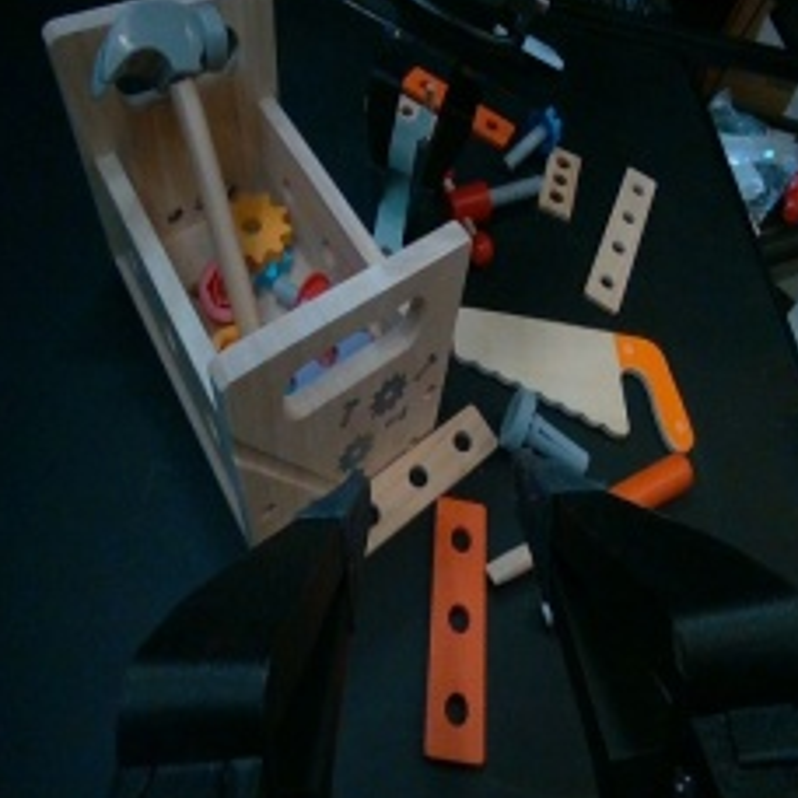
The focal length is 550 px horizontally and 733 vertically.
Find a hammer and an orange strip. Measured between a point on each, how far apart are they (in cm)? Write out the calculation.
Hammer: pixel (159, 47), depth ≈ 27.1 cm
Orange strip: pixel (456, 663), depth ≈ 28.9 cm
Difference in the image plane ≈ 28.0 cm
Depth difference = 28.9 - 27.1 = 1.8 cm
Distance = sqrt(difference in the image plane^2 + depth difference^2) = sqrt(28.0^2 + 1.8^2) = 28.1 cm
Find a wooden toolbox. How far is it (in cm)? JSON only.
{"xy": [281, 411], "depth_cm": 22.6}
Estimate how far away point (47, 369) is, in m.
0.33
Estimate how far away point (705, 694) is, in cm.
7.1
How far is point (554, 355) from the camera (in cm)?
39.5
